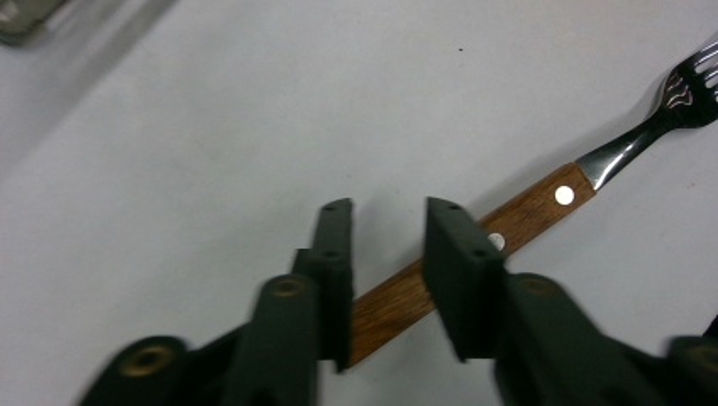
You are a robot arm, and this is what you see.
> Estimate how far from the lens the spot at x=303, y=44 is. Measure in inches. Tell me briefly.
From where the picture was taken, the spot at x=303, y=44 is about 5.0 inches away.
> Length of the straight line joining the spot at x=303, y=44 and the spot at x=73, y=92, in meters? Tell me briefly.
The real-world distance between the spot at x=303, y=44 and the spot at x=73, y=92 is approximately 0.078 meters.
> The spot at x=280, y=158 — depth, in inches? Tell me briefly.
From the lens, the spot at x=280, y=158 is about 4.9 inches away.
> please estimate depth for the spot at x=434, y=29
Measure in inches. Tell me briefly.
From where the picture was taken, the spot at x=434, y=29 is about 5.1 inches away.
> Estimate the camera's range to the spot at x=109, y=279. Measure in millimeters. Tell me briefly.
From where the picture was taken, the spot at x=109, y=279 is about 117 millimeters away.
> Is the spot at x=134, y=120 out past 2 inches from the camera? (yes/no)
yes
